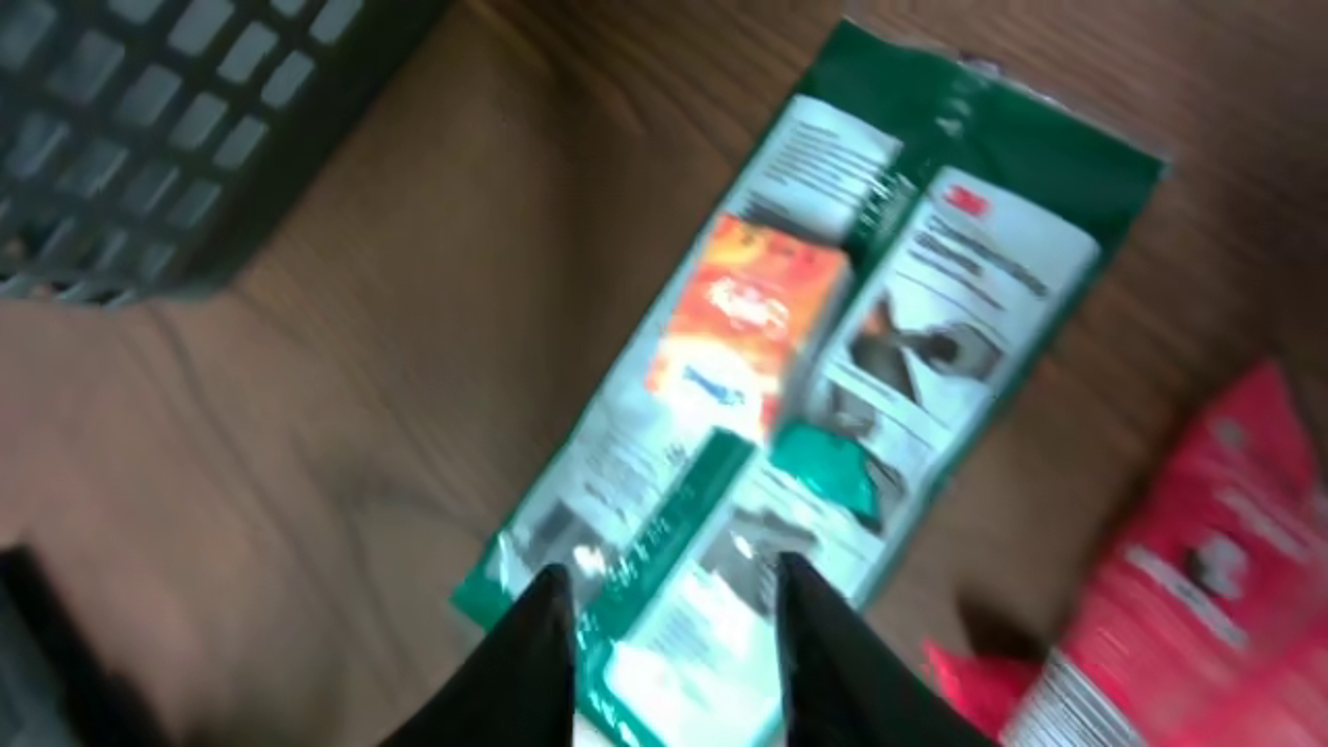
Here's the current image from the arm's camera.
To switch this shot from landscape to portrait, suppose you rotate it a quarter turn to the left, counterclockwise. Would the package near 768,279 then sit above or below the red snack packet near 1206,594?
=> Below
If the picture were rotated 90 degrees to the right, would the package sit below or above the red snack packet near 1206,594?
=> Above
